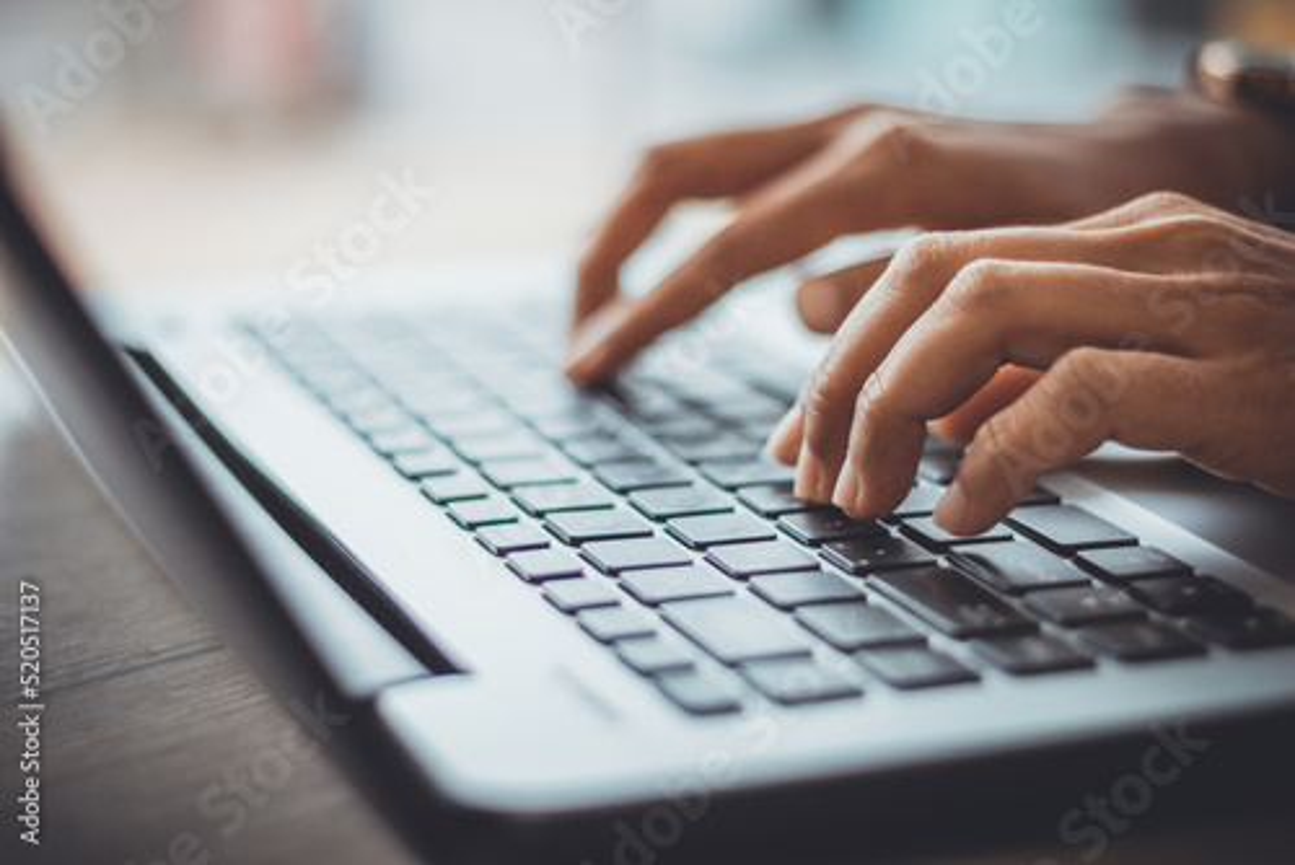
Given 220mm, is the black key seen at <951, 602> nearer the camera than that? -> No
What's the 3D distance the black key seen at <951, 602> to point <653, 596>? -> Around 41mm
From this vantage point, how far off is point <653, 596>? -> Around 306mm
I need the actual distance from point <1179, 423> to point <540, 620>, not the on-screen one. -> Around 101mm
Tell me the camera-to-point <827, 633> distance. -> Around 292mm
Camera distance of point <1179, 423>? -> Around 327mm
